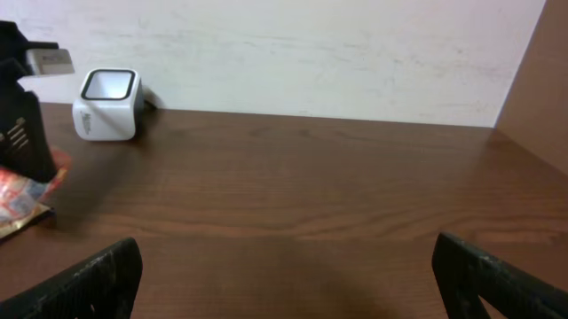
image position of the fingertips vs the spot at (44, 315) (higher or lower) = higher
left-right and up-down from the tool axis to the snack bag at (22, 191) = left: 25 cm, down: 7 cm
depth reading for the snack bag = 28 cm
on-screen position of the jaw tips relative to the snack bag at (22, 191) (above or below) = below
